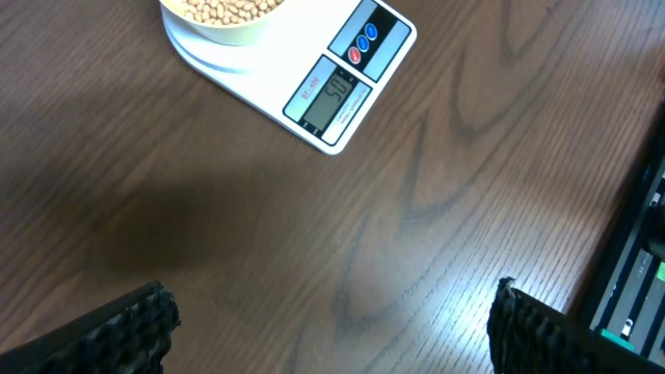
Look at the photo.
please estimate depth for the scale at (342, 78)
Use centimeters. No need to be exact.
30 centimeters
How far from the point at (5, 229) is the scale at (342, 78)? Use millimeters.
319 millimeters
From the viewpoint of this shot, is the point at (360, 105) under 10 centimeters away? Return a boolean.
false
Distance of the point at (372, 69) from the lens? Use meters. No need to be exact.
0.31 meters
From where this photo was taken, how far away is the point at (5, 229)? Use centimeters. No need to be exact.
29 centimeters
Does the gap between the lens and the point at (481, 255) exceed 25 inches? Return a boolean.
false
